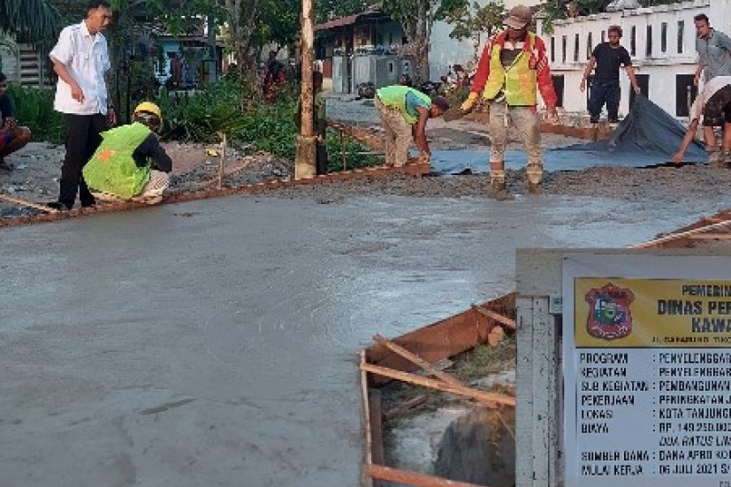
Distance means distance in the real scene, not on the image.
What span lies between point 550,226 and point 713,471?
4.80 metres

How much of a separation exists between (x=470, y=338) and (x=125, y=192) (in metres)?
4.37

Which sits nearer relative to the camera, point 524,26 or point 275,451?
point 275,451

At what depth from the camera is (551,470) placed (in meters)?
2.92

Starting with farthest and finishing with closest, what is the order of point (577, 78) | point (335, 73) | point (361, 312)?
point (335, 73)
point (577, 78)
point (361, 312)

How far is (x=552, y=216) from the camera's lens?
8157 mm

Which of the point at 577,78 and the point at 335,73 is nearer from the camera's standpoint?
the point at 577,78

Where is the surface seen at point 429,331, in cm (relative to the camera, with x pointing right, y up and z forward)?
(26, -36, 458)

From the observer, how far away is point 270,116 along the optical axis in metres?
15.1

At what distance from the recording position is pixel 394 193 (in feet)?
31.8

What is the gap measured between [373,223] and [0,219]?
8.46ft

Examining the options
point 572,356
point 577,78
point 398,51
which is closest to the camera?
point 572,356

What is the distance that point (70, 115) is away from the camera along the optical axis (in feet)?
27.7

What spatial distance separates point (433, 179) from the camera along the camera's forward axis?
10678 mm

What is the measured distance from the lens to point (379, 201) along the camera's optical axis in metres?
9.10

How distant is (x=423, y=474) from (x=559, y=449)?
529 mm

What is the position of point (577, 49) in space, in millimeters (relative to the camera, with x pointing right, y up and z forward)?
(4307, 3948, 22768)

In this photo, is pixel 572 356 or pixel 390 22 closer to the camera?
pixel 572 356

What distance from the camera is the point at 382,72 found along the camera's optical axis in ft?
129

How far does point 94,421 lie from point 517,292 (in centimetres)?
148

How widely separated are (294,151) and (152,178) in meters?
4.86

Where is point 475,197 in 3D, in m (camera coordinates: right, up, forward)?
(0.92, 0.38, 9.37)

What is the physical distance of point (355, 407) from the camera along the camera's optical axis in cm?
372
